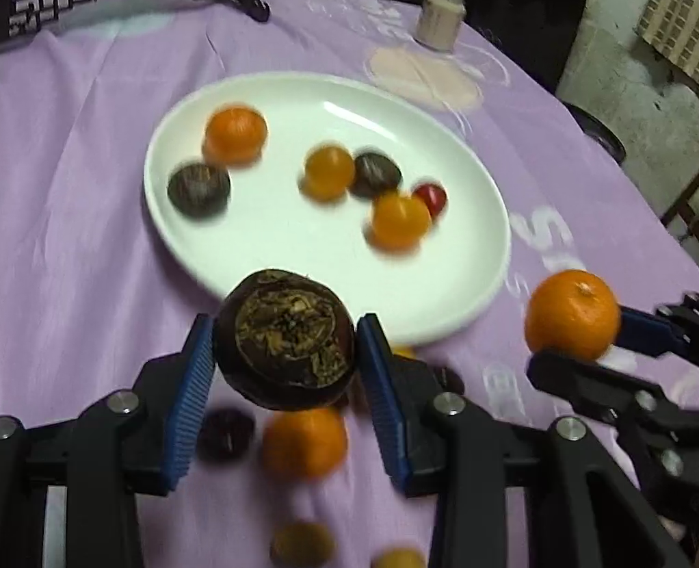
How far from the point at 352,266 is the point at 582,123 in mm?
1518

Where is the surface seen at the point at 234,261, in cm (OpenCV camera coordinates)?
(-6.7, -1.3, 23.9)

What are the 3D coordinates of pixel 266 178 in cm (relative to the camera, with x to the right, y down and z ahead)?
(-5.9, -7.4, 28.8)

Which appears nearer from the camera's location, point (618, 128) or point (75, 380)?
point (75, 380)

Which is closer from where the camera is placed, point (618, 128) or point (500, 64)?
point (500, 64)

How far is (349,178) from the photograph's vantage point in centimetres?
28.2

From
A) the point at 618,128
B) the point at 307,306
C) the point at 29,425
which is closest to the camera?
the point at 307,306

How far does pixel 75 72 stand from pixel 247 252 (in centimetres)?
27.5

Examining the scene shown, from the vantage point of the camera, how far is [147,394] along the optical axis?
0.267ft

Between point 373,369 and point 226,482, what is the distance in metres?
0.119

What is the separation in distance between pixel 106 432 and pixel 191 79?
0.381 metres

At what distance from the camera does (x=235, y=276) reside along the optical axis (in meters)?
0.230

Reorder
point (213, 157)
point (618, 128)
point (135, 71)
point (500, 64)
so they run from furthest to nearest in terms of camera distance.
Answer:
point (618, 128), point (500, 64), point (135, 71), point (213, 157)

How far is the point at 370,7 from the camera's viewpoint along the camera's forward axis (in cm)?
62.2

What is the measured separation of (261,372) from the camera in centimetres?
10.5

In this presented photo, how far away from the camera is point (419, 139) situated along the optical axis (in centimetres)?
34.9

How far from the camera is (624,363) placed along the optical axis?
0.288 meters

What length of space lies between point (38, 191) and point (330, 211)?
8.27 inches

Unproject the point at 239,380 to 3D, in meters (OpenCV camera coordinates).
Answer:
(-0.028, 0.026, 0.108)

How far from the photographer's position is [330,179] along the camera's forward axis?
10.86 inches

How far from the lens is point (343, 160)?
0.276 metres

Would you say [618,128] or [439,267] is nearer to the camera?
[439,267]

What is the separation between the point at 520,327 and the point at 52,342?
0.294 metres
